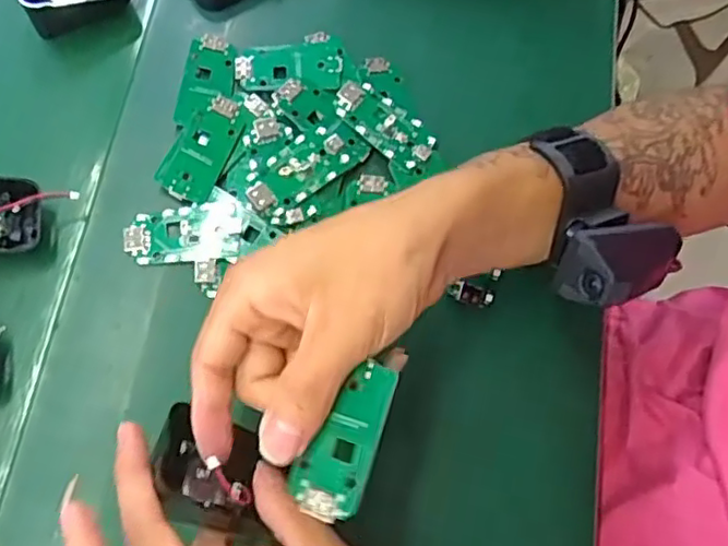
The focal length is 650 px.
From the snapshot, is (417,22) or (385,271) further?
(417,22)

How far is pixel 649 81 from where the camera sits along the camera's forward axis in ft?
4.506

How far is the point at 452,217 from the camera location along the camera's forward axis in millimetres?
278

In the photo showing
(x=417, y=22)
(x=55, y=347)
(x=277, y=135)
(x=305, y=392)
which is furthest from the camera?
(x=417, y=22)

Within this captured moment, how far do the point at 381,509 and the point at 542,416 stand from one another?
0.329 ft

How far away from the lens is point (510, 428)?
0.367m

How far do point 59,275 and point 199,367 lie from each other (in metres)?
0.142

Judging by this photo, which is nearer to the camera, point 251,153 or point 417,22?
point 251,153

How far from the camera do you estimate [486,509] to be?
35.7cm

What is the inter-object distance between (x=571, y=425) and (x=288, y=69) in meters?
0.258

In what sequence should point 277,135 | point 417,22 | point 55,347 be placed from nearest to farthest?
point 55,347 → point 277,135 → point 417,22

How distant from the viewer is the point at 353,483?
260 millimetres

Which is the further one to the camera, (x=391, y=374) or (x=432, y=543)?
(x=432, y=543)

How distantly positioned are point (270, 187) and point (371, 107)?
8.2cm

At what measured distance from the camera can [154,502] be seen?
262mm

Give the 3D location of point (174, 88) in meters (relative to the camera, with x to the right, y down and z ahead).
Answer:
(-0.116, -0.112, 0.385)

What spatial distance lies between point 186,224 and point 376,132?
4.86 inches

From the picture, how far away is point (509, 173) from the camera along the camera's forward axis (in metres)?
0.304

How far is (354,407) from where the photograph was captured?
267mm

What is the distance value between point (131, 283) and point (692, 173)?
0.297 m

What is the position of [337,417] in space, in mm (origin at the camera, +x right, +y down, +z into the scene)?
(-11, 58, 267)

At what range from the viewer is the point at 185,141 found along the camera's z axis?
0.363 m

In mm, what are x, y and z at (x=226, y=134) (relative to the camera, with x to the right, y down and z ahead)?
(-80, -80, 369)
